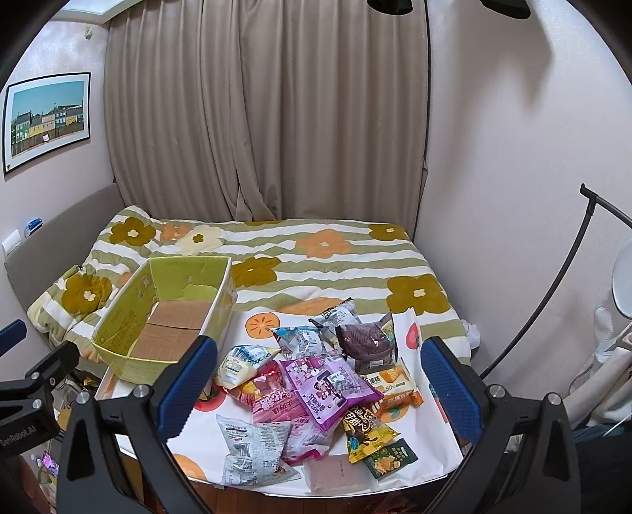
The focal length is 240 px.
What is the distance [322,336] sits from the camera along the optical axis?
1.520ft

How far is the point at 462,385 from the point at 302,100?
1.456 meters

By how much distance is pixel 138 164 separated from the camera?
119.5 centimetres

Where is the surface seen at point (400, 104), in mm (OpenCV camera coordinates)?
(496, -974, 1124)

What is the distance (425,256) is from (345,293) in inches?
29.20

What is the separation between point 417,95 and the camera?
1.058 m

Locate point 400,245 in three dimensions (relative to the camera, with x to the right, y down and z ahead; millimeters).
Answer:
(442, -124, 1218)

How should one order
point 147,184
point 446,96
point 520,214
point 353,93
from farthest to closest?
point 147,184
point 353,93
point 446,96
point 520,214

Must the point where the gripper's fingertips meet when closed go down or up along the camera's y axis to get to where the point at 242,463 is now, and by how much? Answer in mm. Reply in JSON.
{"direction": "down", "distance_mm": 231}

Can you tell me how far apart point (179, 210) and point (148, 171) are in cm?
38.5

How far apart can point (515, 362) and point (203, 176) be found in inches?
75.18

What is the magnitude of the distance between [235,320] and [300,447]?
0.350 m

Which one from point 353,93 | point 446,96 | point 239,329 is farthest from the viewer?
point 353,93

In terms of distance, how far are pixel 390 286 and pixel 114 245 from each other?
1.405 metres

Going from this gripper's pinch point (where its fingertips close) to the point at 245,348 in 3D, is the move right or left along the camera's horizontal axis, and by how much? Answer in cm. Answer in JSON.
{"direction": "left", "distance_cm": 12.5}

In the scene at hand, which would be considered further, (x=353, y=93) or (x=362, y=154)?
(x=362, y=154)

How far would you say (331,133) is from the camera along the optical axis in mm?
1243

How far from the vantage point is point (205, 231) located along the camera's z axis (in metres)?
1.259

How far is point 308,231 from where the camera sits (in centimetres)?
131.2

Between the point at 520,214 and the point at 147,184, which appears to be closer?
the point at 520,214

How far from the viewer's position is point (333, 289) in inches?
37.13

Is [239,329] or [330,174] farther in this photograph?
[330,174]

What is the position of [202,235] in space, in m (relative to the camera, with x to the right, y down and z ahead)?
(-0.633, -0.190, 1.228)

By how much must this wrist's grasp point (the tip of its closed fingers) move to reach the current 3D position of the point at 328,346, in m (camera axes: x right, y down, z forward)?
(0.021, 0.115, 0.327)

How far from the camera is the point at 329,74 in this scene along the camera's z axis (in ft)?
3.374

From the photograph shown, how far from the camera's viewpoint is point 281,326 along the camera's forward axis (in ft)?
1.799

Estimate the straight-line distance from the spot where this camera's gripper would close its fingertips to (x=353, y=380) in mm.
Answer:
275
